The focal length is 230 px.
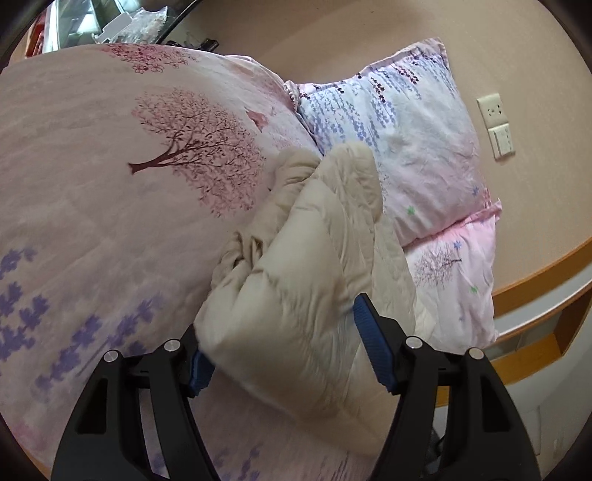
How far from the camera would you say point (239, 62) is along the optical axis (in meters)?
0.254

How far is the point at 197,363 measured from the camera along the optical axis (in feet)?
0.223

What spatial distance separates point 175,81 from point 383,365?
0.239 m

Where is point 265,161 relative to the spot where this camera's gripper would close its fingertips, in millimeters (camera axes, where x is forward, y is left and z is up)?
(92, 30, 116)

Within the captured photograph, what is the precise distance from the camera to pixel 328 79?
442 millimetres

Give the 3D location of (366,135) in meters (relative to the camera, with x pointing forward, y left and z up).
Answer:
(0.381, -0.134, 0.196)

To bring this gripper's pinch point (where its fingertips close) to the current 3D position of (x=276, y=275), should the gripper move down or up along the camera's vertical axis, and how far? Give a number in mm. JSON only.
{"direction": "up", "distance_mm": 20}

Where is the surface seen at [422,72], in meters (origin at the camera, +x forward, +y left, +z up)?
(0.337, -0.278, 0.367)

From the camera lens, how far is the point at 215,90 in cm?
18.8

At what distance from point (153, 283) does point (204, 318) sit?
35 millimetres

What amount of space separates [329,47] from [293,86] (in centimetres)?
20.2

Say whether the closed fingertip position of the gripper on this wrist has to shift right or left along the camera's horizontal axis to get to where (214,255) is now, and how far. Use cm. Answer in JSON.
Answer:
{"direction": "left", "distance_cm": 4.8}

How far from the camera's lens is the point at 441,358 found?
2.57 inches

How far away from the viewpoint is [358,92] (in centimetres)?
36.8

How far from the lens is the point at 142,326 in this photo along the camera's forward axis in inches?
3.15

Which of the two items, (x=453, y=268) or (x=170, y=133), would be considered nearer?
(x=170, y=133)

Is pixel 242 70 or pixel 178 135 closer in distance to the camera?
pixel 178 135

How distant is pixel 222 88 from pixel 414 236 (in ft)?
1.618

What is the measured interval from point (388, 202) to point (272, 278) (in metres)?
0.395

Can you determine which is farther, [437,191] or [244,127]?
[437,191]

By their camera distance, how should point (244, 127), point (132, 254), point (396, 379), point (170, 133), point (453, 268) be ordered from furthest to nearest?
point (453, 268)
point (244, 127)
point (170, 133)
point (132, 254)
point (396, 379)

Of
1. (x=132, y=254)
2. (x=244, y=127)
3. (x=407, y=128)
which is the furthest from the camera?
(x=407, y=128)

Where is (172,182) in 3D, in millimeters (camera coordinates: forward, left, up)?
(120, 74, 35)

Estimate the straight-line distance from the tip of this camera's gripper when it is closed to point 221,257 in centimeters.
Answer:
5.0

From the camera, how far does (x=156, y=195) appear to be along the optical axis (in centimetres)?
10.8

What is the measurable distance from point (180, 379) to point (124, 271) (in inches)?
2.19

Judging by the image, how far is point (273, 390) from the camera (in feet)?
0.300
